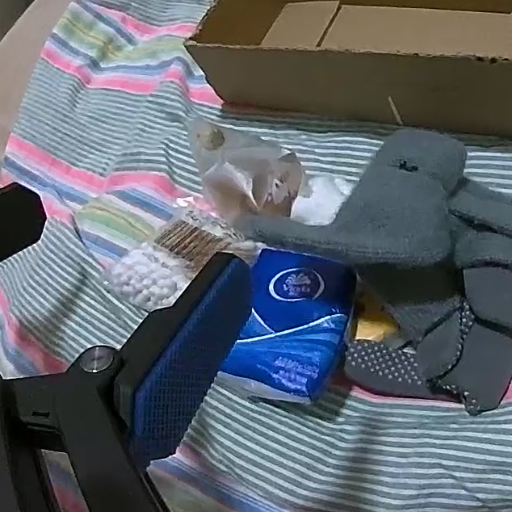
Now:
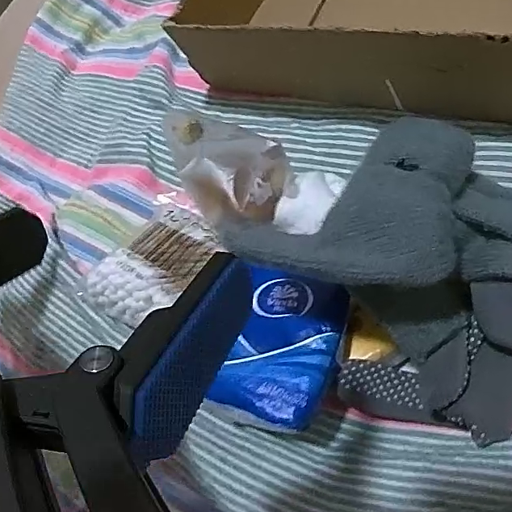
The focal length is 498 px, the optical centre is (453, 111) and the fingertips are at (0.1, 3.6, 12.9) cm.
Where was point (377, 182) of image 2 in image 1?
[382, 182]
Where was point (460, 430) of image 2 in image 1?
[454, 400]
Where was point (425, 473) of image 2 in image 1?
[422, 439]
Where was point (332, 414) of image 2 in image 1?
[338, 391]
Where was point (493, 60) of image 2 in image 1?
[483, 79]
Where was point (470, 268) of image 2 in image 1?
[462, 256]
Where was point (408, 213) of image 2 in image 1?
[409, 206]
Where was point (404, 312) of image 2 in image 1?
[405, 293]
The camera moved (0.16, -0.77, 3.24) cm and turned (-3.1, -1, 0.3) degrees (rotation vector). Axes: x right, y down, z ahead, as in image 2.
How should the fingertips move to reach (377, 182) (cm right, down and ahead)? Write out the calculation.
Same point in image 1: (382, 182)
Lens distortion: small
Without the rotation = (382, 182) rotated by (3.1, 1, -0.3) degrees = (392, 155)
Parallax in y = 155 - 182 = -27 px
Pixels from centre = 155 - 111 = 44 px
Depth = (focal length · move down - pixels from centre · move ahead) / parallax = (498 · (-0.77) - 44 · 3.24) / (-27) = (-383.46 - 142.56) / (-27) = -526.02 / (-27) = 19.5 cm
Right of the camera = (x - centre x) · depth / focal length = (377 - 453) · 19.5 / 498 = -3.0 cm
Down from the camera = (y - centre y) · depth / focal length = (182 - 111) · 19.5 / 498 = 2.8 cm
Offset = (right, down, depth) - fingertips = (-3.0, 2.8, 19.5) - (0.1, 3.6, 12.9) = (-3.1, -0.8, 6.6) cm
Between the fingers? no
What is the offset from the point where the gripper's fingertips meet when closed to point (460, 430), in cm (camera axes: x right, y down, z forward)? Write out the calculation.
Same point in image 1: (454, 400)
Lens distortion: too large to triangulate
Depth ≈ 16.8 cm
Right of the camera ≈ 0.3 cm
Down from the camera ≈ 12.6 cm
Offset = (right, down, depth) - fingertips = (0.3, 12.6, 16.8) - (0.1, 3.6, 12.9) = (0.2, 9.0, 3.9) cm
Between the fingers? no
